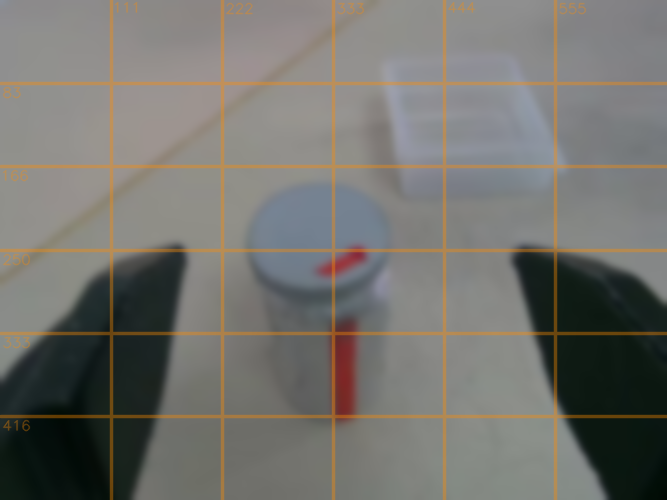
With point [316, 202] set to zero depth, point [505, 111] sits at 18.6 cm.
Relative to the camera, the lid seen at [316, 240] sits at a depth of 16.2 cm.
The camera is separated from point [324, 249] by 16.0 cm.
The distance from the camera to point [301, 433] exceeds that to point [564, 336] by 13.5 cm.
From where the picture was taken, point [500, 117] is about 35.4 cm away.
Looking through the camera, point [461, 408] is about 22.8 cm away.
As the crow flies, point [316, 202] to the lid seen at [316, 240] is 1.7 cm.
